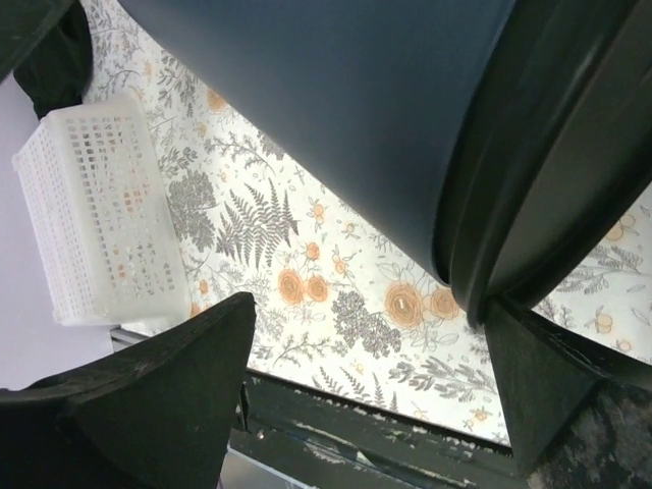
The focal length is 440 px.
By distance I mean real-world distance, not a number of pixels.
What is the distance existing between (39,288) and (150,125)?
0.366 m

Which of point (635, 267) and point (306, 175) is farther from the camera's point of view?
point (306, 175)

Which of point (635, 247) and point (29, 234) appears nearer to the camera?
point (635, 247)

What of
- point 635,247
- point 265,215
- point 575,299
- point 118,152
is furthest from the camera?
point 118,152

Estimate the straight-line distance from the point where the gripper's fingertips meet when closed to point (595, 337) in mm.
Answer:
222

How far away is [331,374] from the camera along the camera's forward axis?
470 mm

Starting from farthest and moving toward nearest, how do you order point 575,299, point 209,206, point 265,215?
point 209,206, point 265,215, point 575,299

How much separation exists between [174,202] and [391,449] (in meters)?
0.425

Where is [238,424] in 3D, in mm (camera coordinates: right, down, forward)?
(-114, 239, 593)

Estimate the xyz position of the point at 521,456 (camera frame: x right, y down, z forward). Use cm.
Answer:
(5.1, 5.5, 10.9)

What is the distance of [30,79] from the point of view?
715 mm

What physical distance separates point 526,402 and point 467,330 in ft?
0.842

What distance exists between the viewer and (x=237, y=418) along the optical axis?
0.591m

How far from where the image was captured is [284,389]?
527 millimetres

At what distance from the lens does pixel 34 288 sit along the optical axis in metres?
0.778

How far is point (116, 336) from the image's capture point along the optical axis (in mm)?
851

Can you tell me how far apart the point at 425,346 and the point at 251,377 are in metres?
0.275

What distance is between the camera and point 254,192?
0.507 metres

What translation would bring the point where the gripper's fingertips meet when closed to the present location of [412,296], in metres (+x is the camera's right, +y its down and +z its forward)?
(0.062, 0.026, 0.234)

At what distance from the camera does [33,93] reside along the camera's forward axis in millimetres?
719

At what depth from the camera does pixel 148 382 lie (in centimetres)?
8.3

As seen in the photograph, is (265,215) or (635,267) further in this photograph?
(265,215)

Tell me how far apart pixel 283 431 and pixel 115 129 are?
0.456 meters

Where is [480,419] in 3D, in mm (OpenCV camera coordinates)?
(130, 147, 355)

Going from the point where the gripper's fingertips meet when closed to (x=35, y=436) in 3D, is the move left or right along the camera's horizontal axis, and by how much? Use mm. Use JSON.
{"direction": "left", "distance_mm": 50}

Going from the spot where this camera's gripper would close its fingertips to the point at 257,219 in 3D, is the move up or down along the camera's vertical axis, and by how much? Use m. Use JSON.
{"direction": "up", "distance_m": 0.048}

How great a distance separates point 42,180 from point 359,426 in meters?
0.555
